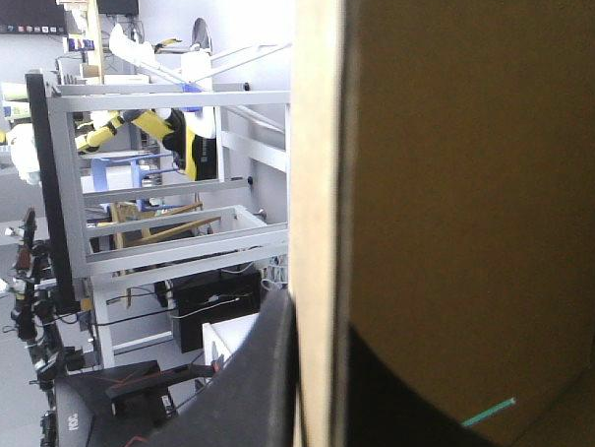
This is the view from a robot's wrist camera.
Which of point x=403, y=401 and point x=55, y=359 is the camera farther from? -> point x=55, y=359
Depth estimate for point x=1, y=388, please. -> 3.11 meters
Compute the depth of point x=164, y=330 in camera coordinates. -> 2.46 meters
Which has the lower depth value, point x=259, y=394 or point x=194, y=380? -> point x=259, y=394
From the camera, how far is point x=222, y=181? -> 3.12 meters
